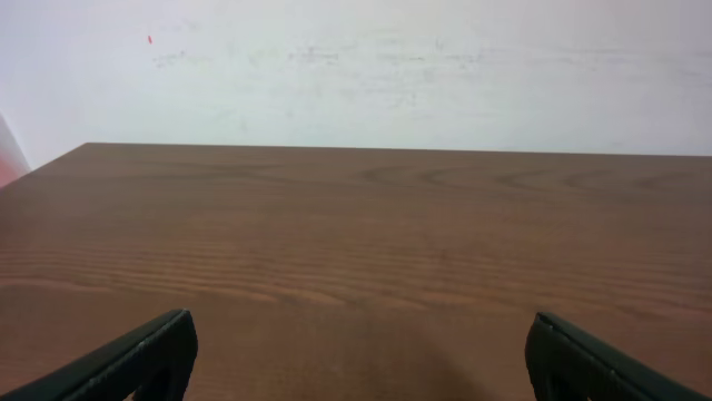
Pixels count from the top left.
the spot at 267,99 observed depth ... 62.5 cm
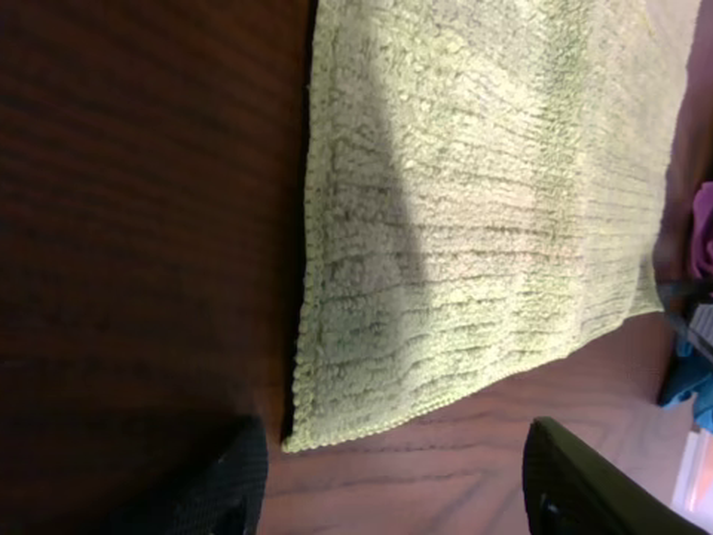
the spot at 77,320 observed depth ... 7.2 cm
